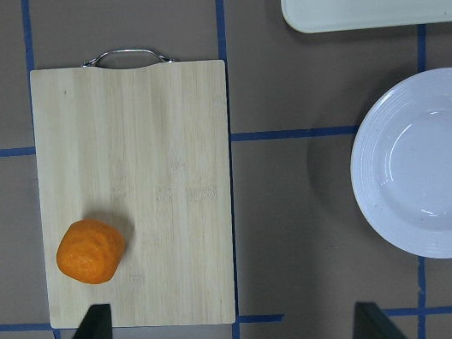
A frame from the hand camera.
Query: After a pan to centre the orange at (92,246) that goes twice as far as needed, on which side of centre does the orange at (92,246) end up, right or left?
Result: right
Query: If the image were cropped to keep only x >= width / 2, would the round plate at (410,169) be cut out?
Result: no
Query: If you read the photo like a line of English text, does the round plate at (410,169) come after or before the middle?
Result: after
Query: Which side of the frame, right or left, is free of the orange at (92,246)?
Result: right
